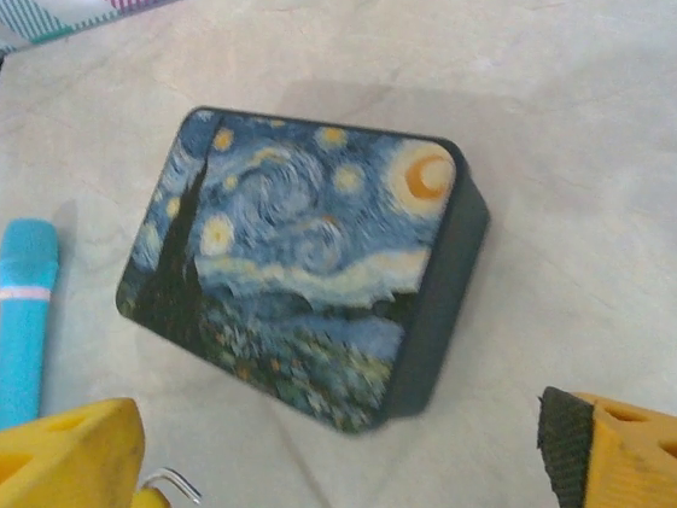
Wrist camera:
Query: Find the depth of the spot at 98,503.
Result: 0.078 m
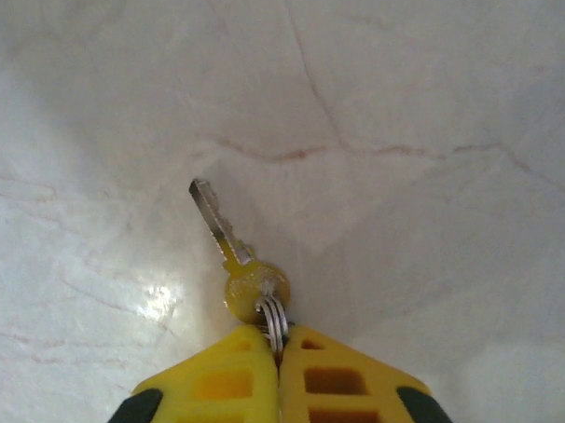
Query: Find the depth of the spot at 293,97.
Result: 0.081 m
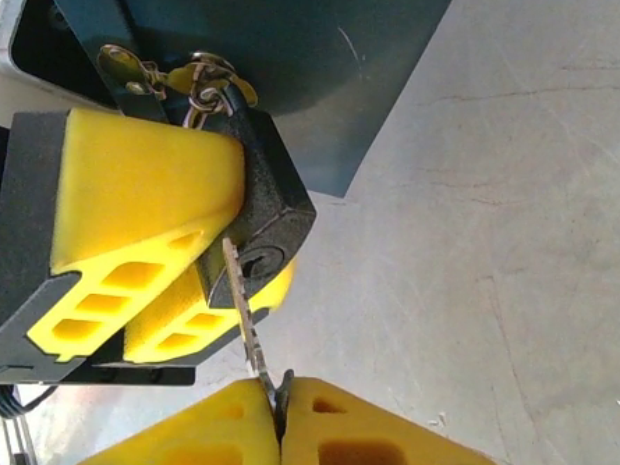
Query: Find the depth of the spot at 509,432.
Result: 0.164 m
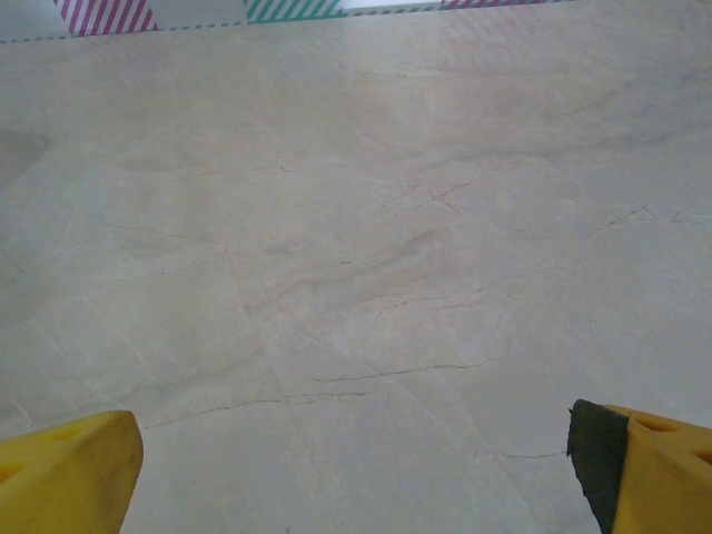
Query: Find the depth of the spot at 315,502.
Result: 0.143 m
